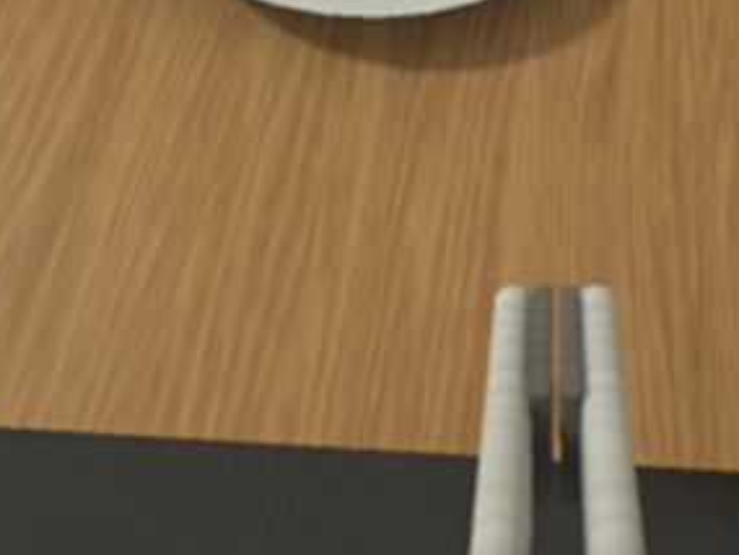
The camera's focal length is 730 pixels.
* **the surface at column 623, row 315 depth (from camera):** 6.8 inches
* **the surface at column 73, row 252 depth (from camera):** 7.3 inches
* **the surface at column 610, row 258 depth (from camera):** 7.0 inches
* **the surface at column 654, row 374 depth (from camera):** 6.7 inches
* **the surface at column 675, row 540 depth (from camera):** 32.5 inches
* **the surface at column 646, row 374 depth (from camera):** 6.7 inches
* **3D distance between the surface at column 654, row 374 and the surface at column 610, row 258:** 1.2 inches
